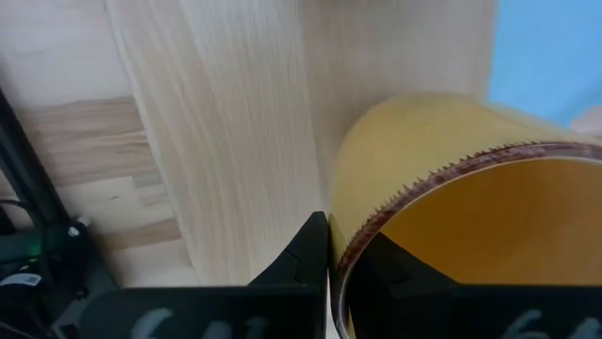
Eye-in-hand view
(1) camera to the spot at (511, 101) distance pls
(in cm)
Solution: 34.8 centimetres
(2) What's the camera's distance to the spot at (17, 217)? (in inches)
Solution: 12.1 inches
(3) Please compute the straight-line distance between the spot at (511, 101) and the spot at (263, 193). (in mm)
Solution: 323 millimetres
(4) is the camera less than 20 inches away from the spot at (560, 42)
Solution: Yep
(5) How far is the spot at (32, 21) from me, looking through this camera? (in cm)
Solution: 25.6 centimetres
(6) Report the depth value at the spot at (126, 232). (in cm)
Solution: 34.4 centimetres
